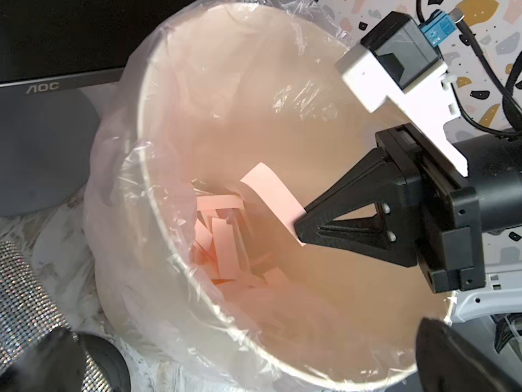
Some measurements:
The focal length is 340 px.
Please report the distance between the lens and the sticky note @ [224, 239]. about 40.4cm
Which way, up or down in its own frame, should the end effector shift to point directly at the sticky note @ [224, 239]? down
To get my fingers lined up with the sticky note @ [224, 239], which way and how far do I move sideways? left 3.1cm
